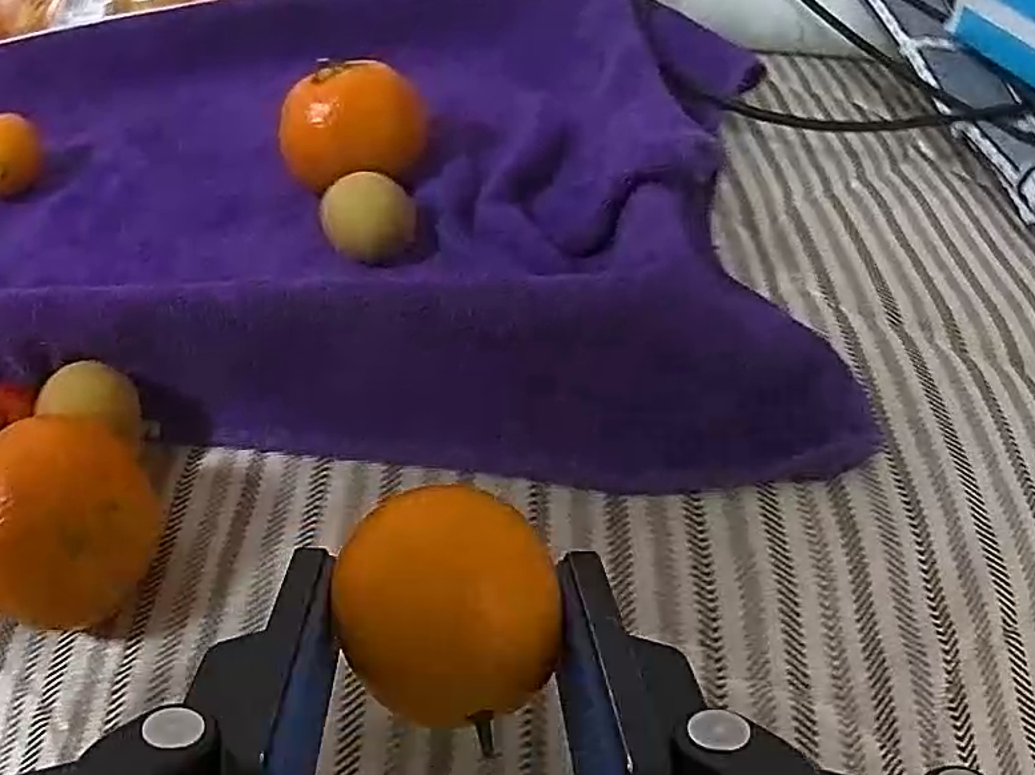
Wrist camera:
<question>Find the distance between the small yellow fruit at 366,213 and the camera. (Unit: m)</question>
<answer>0.212 meters</answer>
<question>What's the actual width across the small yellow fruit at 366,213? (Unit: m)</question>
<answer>0.027 meters</answer>
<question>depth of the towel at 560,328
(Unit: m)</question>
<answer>0.154 meters</answer>
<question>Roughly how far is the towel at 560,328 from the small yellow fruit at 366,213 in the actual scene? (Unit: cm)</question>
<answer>7.9 centimeters</answer>
